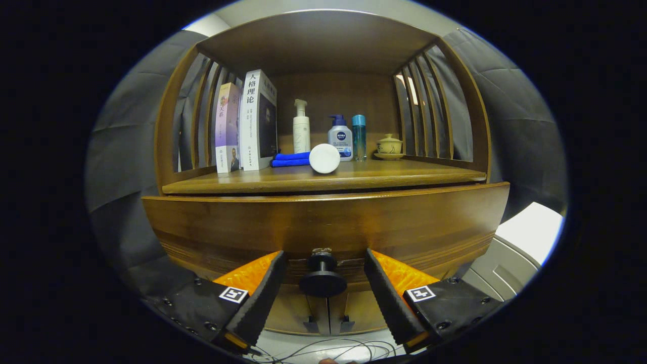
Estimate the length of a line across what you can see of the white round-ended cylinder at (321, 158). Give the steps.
True size ≈ 3.7 cm
Opposite edges: (309, 158), (340, 158)
Apparent size = 340 - 309 = 31 px
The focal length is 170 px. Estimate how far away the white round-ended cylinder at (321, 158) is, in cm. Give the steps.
Distance from the camera = focal length × true size / apparent size = 170 × 3.7 / 31 = 20.3 cm
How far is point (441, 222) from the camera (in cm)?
14.1
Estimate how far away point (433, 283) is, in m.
0.066
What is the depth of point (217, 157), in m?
0.280
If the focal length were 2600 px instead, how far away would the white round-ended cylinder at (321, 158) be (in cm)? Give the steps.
Distance from the camera = focal length × true size / apparent size = 2600 × 3.7 / 31 = 310.3 cm
